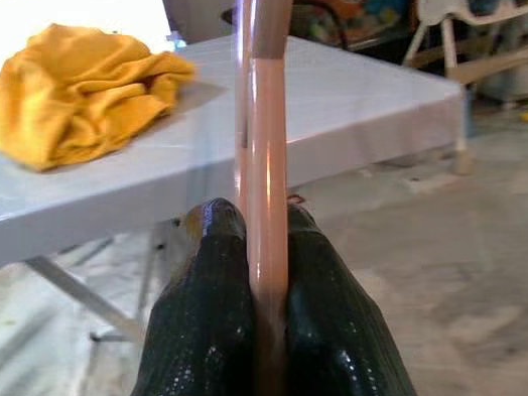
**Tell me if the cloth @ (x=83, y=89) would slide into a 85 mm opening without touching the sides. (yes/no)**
no

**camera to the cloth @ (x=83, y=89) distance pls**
The distance from the camera to the cloth @ (x=83, y=89) is 391 mm.

